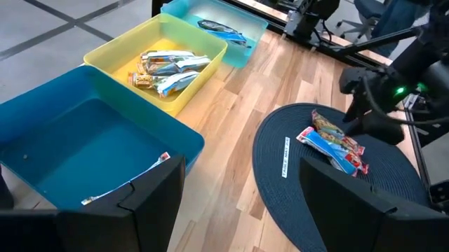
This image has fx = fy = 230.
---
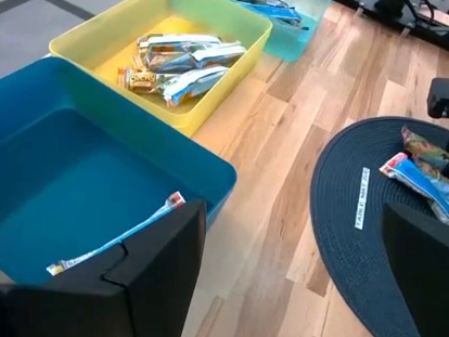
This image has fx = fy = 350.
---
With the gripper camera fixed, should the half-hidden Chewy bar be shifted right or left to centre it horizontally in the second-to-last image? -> left
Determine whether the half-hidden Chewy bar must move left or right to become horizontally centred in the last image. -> left
